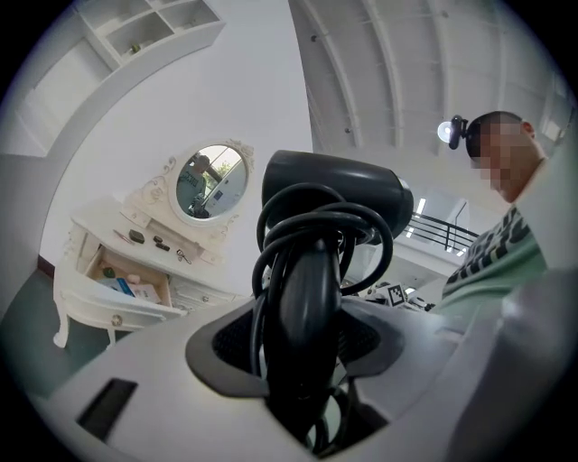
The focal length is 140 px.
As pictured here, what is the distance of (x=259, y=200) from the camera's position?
1194mm

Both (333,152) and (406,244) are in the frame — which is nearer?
(406,244)

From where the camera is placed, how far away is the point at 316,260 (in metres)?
0.094

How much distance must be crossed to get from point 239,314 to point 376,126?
613.0 cm

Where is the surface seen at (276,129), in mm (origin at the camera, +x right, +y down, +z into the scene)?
(-133, -909, 1059)

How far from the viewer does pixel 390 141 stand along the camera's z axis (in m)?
3.845

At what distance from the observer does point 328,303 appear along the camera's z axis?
82 mm

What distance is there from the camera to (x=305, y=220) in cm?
9.3

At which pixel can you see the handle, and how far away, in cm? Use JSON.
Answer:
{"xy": [302, 316], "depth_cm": 8.0}

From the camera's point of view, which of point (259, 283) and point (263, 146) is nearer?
point (259, 283)

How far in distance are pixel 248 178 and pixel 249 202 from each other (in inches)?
8.08

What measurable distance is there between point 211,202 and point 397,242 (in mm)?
3759

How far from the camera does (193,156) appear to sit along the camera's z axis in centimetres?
70.9

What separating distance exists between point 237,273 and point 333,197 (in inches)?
51.99

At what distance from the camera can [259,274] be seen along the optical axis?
0.314 ft

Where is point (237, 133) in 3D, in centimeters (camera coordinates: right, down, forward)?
(-39.9, -71.4, 83.6)

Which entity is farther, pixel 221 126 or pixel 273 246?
pixel 221 126

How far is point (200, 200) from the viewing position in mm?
852
